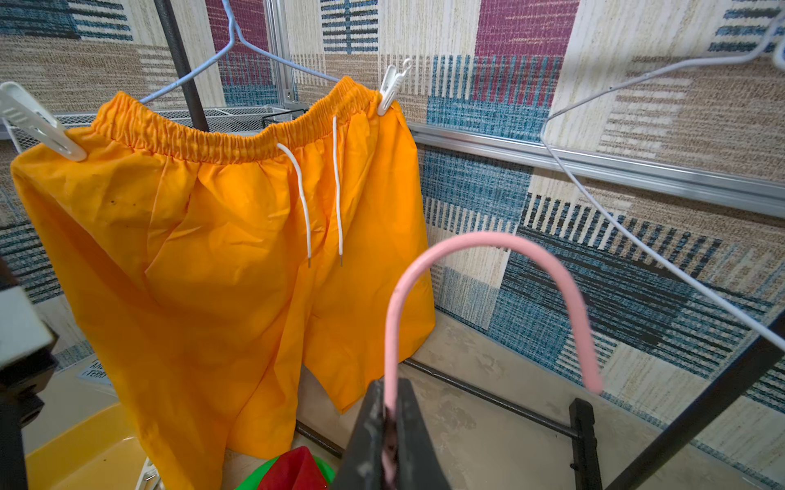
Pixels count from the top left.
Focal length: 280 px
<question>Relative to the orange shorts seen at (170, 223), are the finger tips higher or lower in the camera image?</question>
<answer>In the camera image, the finger tips appear lower than the orange shorts seen at (170, 223).</answer>
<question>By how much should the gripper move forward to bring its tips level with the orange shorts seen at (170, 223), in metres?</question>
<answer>Looks like 0.196 m.</answer>
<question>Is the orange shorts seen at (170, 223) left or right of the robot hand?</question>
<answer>The orange shorts seen at (170, 223)? left.</answer>
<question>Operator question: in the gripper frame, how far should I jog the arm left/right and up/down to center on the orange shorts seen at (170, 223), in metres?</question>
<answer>You'd move 0.226 m left and 0.022 m down.</answer>
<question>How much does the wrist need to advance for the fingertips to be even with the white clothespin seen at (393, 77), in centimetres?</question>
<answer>Close to 36.8 cm.</answer>
